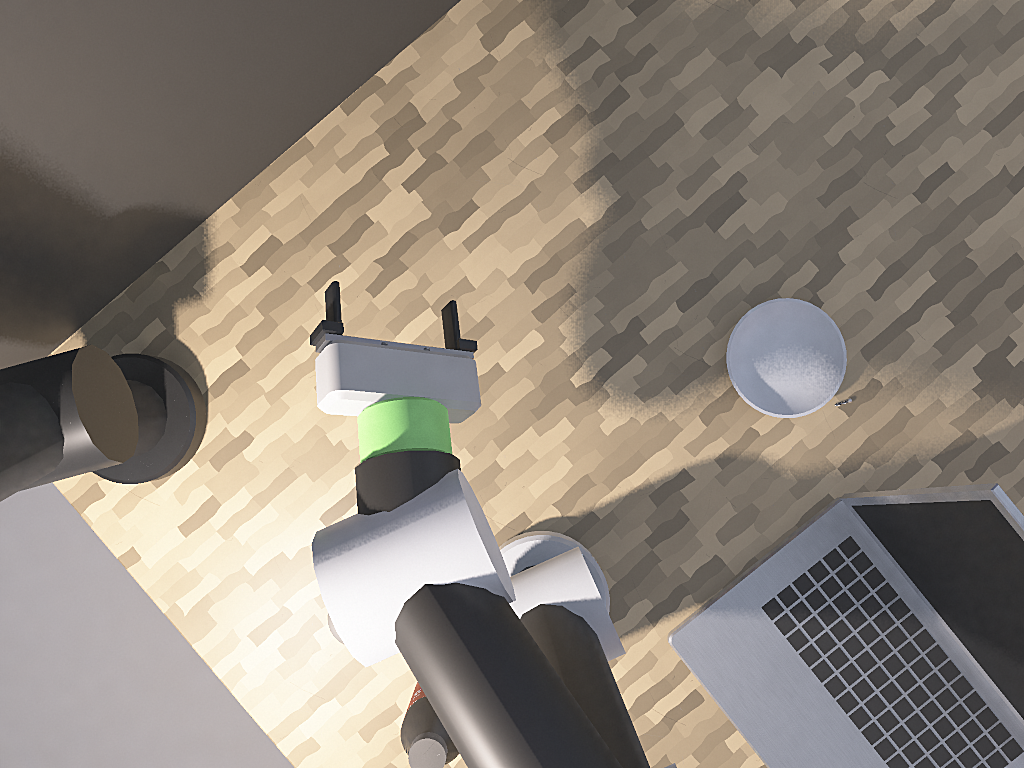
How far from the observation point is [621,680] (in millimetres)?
817

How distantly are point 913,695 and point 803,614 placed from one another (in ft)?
0.427

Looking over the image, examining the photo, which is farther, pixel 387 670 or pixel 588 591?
pixel 387 670

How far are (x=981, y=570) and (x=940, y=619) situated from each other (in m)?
0.134

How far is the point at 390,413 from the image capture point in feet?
1.872

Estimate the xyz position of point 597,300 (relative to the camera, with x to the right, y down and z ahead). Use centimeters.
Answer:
(8.5, -8.3, 82.8)

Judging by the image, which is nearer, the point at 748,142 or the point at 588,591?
the point at 588,591

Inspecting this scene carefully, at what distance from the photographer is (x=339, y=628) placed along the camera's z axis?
0.516m

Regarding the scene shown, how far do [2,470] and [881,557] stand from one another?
744 millimetres

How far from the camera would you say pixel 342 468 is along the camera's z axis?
0.825m

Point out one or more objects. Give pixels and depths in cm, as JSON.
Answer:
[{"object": "laptop", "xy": [876, 635], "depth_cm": 80.4}]

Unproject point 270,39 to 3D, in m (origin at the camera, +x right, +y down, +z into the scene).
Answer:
(-0.190, -0.271, 0.655)

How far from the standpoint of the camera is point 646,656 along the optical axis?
0.818 m

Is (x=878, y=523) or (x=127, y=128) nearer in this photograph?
(x=127, y=128)

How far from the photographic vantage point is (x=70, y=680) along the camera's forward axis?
4.916 feet

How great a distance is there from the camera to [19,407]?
1.868 ft

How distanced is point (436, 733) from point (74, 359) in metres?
0.405

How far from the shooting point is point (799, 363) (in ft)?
2.694
